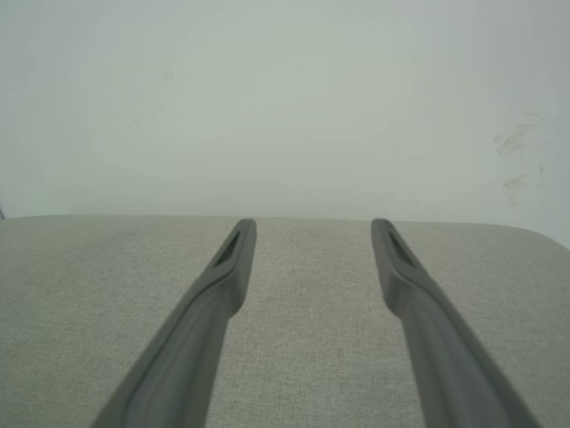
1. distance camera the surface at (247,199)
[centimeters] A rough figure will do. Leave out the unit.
74
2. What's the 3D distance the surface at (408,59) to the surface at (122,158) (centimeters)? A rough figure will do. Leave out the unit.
71
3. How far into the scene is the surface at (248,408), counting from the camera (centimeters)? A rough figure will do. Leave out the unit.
22
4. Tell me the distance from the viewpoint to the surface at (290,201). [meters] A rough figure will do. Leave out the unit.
0.72
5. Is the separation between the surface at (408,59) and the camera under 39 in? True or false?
true
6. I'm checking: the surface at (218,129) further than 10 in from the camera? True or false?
true
